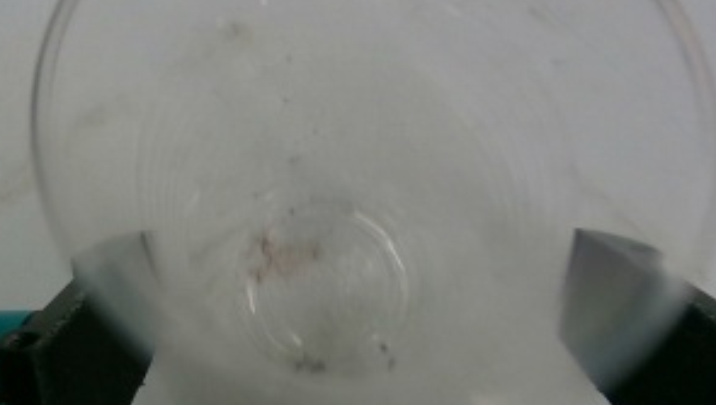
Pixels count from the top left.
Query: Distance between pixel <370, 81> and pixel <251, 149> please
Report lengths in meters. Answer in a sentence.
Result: The distance separating pixel <370, 81> and pixel <251, 149> is roughly 0.043 m.
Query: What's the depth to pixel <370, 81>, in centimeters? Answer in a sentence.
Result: In camera coordinates, pixel <370, 81> has a depth of 16.6 cm.
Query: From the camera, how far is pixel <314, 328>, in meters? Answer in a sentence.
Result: The range from the camera to pixel <314, 328> is 0.135 m.
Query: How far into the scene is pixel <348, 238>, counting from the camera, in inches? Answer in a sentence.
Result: Pixel <348, 238> has a depth from the camera of 5.7 in.
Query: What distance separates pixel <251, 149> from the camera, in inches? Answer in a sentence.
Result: The distance from the camera to pixel <251, 149> is 6.0 in.
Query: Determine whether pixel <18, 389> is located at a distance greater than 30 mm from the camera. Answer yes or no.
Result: Yes
